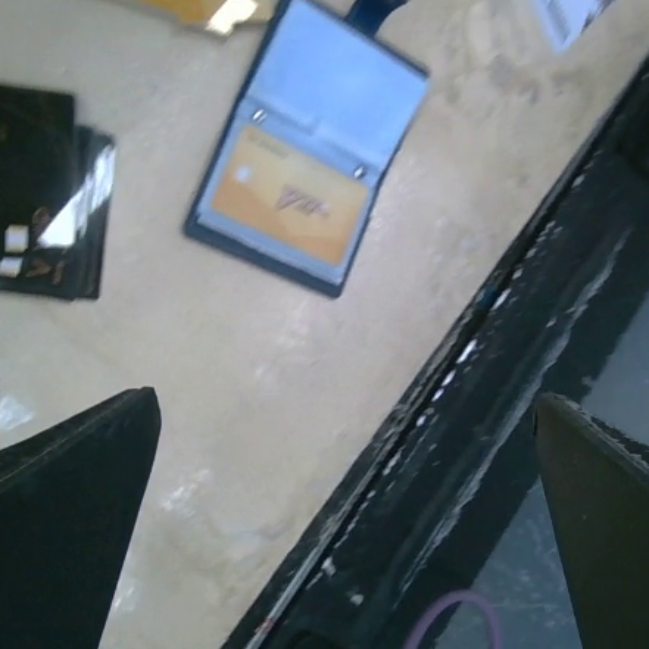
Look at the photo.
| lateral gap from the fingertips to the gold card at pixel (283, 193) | 46 mm to the left |
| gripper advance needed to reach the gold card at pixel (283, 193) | 211 mm |
